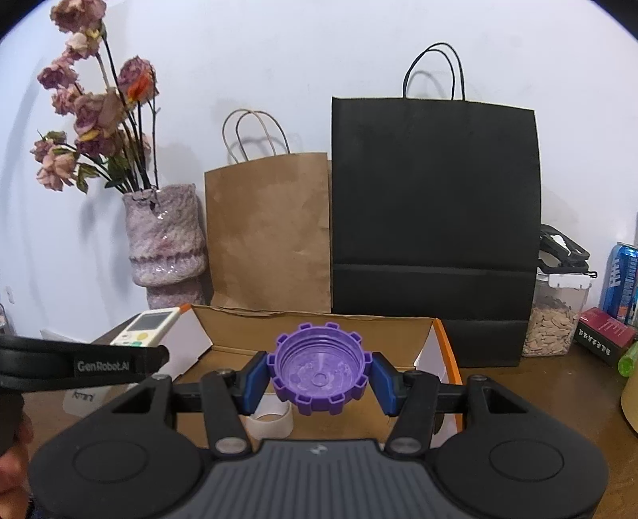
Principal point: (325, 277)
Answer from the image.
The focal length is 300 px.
Q: Determine the vector, in centimetres, from the camera's origin to the remote, with components along x right, y down, z forward.
A: -14.5, 3.1, 21.6
Q: Tell me the coordinates of the white roll in the camera's frame of reference, where the axes are x right, y down, z forward, in centimetres.
A: -4.2, 11.8, 24.1
Q: Provide the 3D position vector of the purple notched lid in the camera's frame, axes x right, y down, z forward, in centimetres.
A: 0.0, 4.1, 14.5
